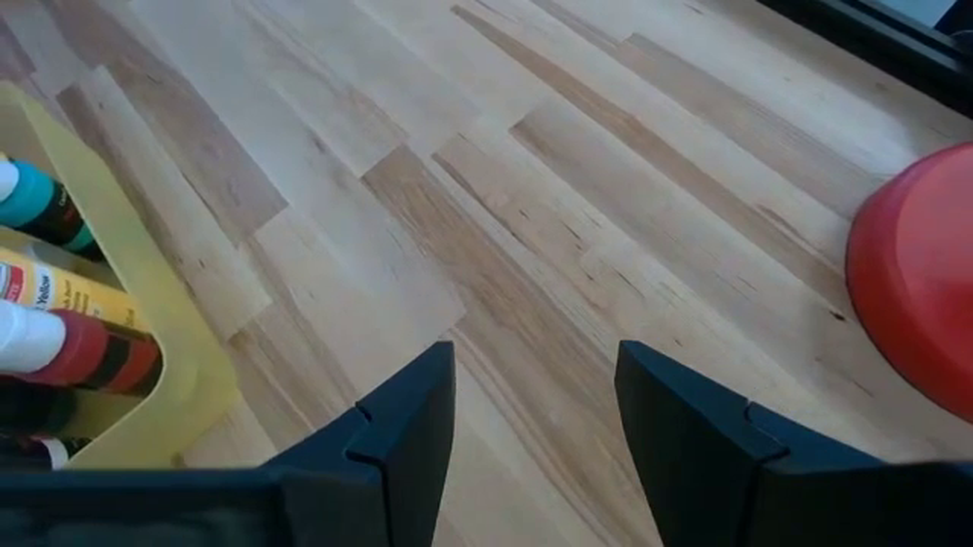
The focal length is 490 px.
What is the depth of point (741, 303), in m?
0.256
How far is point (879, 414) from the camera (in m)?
0.229
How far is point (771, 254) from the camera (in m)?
0.263
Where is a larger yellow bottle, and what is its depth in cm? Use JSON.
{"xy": [38, 286], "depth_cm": 22.5}
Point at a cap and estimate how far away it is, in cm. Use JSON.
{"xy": [32, 327], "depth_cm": 20.2}
